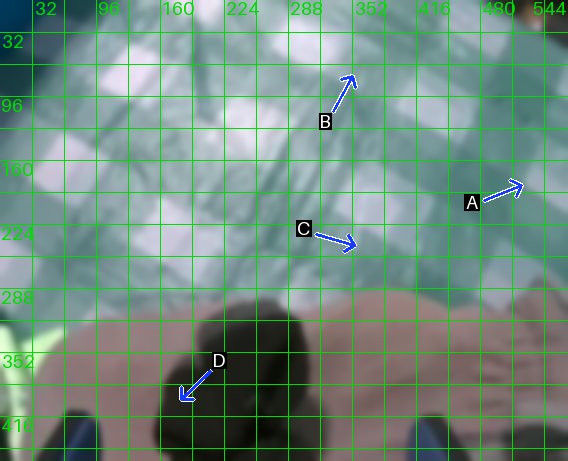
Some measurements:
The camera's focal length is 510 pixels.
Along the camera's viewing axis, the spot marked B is 24.3 centimeters out.
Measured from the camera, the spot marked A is 22.3 centimeters away.
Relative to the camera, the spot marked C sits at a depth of 21.8 centimeters.
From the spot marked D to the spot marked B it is 17.9 centimeters.
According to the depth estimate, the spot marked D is 12.3 centimeters from the camera.
